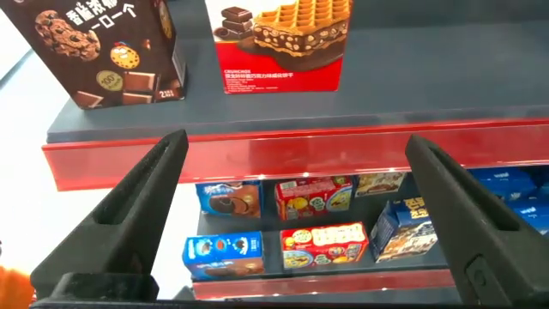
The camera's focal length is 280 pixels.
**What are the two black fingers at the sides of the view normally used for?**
Grasping and holding objects

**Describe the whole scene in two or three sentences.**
Two dark shelves with red front edges hold colourful snack packages. A brown package with cookie pictures and a red one with a waffle-like picture stand on the upper shelf, while smaller blue and red boxes sit on the lower one. Two black gripper fingers reach in from the left and right.

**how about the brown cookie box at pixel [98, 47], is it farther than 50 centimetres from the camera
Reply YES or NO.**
NO

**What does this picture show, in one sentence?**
It shows a gripper's view of store-style shelves stocked with boxed snacks.

